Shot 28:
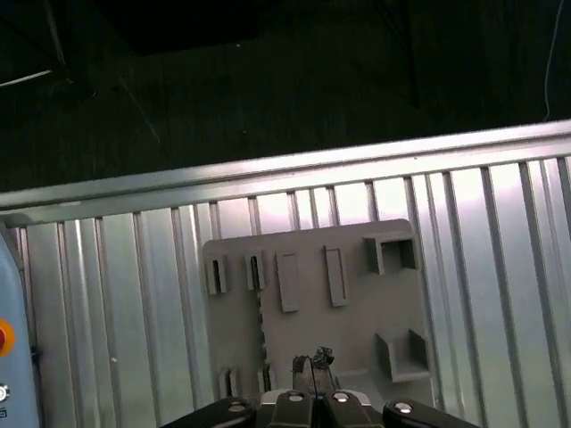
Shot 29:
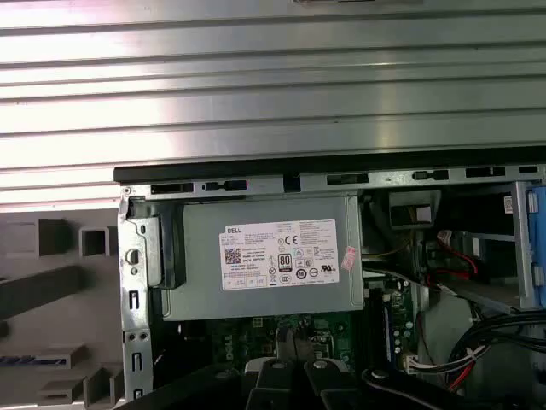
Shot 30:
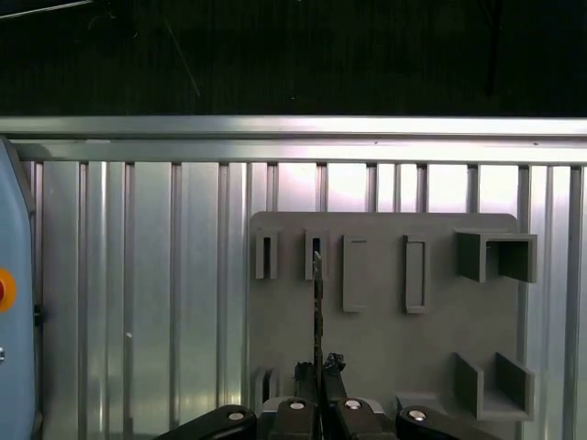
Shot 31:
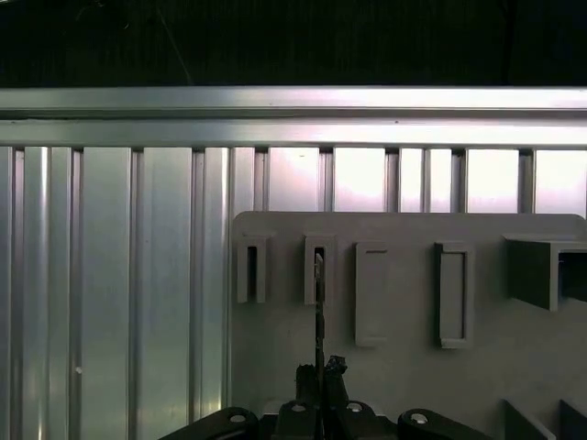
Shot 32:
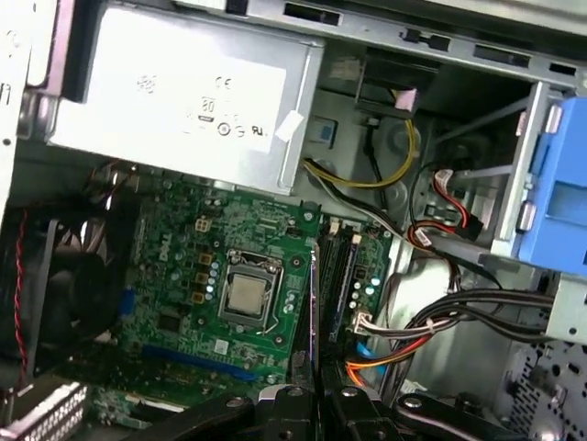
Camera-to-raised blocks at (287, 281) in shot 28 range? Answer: 33.9 cm
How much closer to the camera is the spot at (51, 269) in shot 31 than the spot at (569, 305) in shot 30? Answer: 5.3 cm
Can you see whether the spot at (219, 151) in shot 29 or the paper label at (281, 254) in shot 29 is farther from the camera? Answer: the spot at (219, 151) in shot 29
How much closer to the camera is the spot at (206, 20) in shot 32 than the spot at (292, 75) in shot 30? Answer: 90.4 cm
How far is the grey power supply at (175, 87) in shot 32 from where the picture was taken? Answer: 18.5 cm
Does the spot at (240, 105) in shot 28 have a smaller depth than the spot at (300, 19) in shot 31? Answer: no
